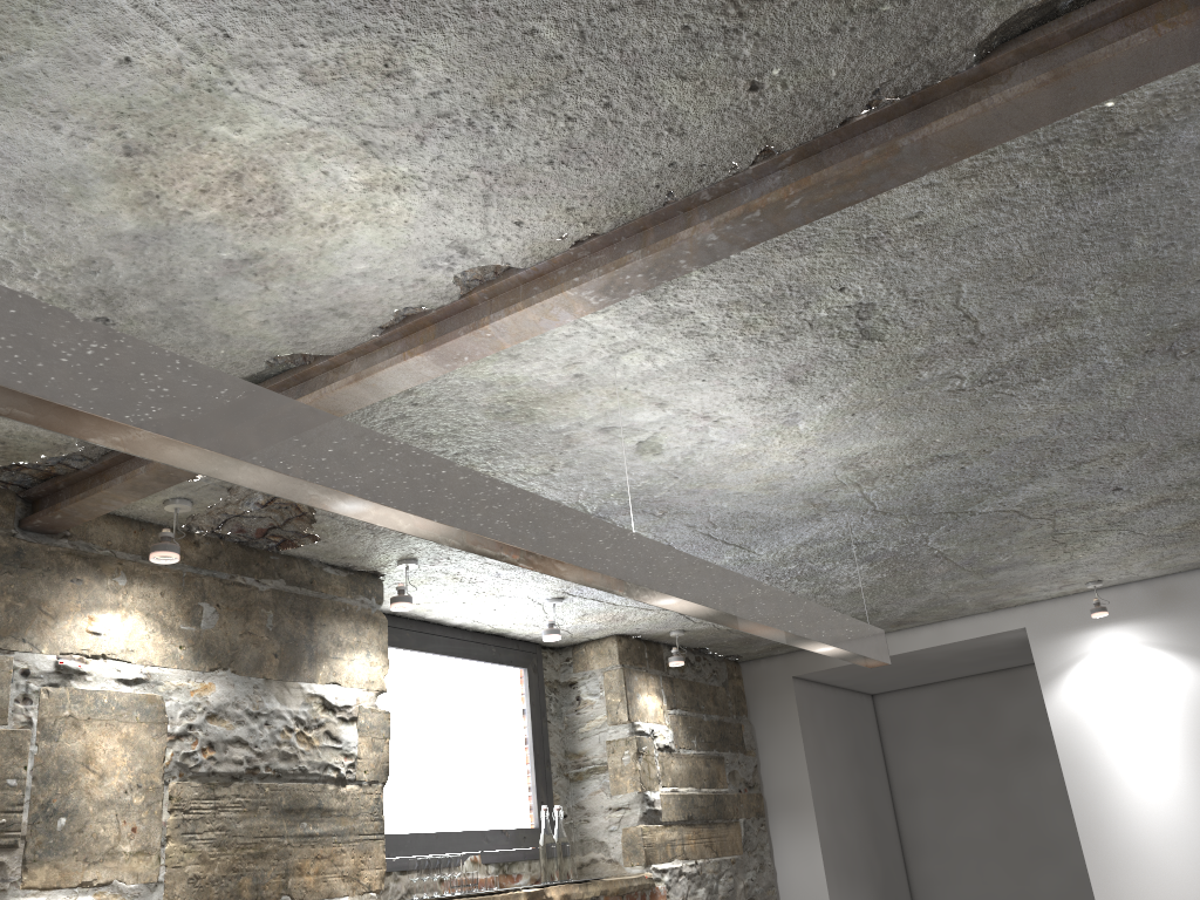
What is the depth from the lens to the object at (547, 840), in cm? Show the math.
Edge pixels: (547, 805), (550, 883)
Actual size parallel to the image plane ≈ 31.4 cm
Apparent size = √((550 − 547)² + (883 − 805)²) = 78 px
Focal length ≈ 1040 px
Distance = focal length × actual size / apparent size = 1040 × 31.4 / 78 = 418.7 cm
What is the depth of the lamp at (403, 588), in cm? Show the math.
Edge pixels: (407, 555), (400, 611)
Actual size parallel to the image plane ≈ 19.2 cm
Apparent size = √((407 − 400)² + (611 − 555)²) = 56 px
Distance = focal length × actual size / apparent size = 1040 × 19.2 / 56 = 356.6 cm
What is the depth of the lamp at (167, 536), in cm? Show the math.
Edge pixels: (178, 497), (163, 565)
Actual size parallel to the image plane ≈ 18.7 cm
Apparent size = √((178 − 163)² + (565 − 497)²) = 70 px
Distance = focal length × actual size / apparent size = 1040 × 18.7 / 70 = 277.8 cm
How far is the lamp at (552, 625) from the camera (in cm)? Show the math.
Edge pixels: (554, 595), (551, 643)
Actual size parallel to the image plane ≈ 19.3 cm
Apparent size = √((554 − 551)² + (643 − 595)²) = 48 px
Distance = focal length × actual size / apparent size = 1040 × 19.3 / 48 = 418.2 cm
